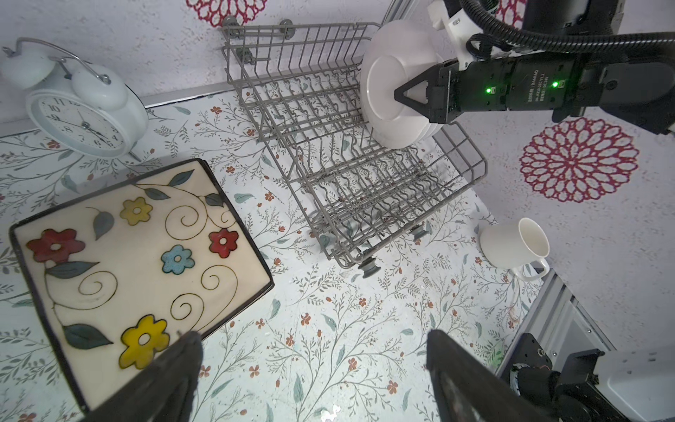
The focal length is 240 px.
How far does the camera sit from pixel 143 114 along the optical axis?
33.7 cm

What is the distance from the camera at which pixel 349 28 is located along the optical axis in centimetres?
59.5

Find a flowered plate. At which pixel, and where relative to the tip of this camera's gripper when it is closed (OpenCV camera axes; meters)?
(139, 263), offset (-0.215, 0.011, 0.193)

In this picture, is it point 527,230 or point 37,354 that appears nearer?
point 37,354

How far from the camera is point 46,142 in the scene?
34.4 centimetres

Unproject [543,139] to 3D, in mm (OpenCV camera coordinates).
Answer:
(507, -146, 525)

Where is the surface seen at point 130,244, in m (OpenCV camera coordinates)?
(-0.229, 0.041, 0.291)

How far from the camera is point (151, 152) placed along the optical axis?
387mm

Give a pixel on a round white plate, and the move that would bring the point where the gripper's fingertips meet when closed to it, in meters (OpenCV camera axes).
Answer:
[383, 73], offset (0.125, -0.288, 0.346)

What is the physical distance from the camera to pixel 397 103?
446 millimetres

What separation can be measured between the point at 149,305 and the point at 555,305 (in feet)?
2.679

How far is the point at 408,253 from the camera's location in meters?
0.476

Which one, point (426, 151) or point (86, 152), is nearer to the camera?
point (86, 152)

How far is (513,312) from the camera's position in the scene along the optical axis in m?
0.506

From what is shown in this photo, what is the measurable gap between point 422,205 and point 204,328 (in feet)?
1.524

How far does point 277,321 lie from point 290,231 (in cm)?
13.5

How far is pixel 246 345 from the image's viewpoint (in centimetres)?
32.5

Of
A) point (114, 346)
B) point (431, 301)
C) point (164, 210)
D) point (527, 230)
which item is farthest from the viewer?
point (527, 230)

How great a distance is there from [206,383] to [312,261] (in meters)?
0.336
